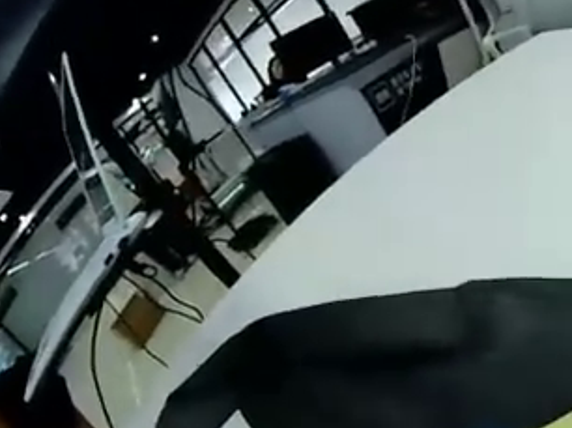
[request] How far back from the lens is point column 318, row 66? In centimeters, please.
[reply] Its depth is about 267.9cm.
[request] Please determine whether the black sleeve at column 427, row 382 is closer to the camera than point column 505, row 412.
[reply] no
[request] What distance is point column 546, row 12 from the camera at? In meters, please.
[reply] 1.419m.
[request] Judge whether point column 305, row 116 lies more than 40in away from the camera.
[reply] yes
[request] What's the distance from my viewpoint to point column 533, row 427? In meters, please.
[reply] Roughly 0.110m from the viewpoint.
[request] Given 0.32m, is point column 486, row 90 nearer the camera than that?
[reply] no
